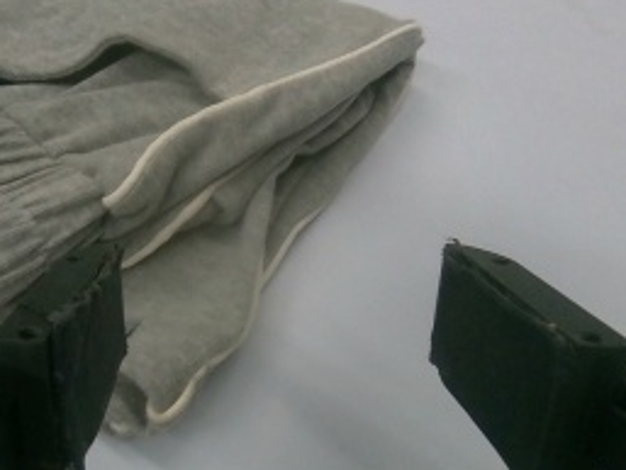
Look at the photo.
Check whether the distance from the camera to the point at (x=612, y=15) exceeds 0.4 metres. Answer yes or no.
No.
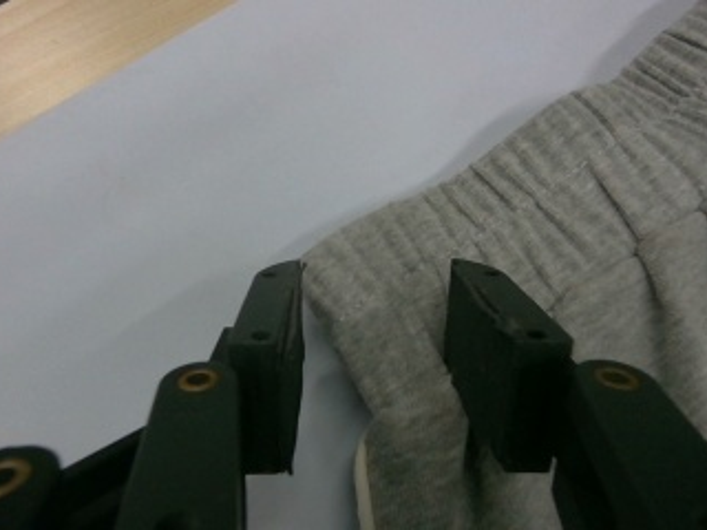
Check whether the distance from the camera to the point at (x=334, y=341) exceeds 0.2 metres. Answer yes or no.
No.
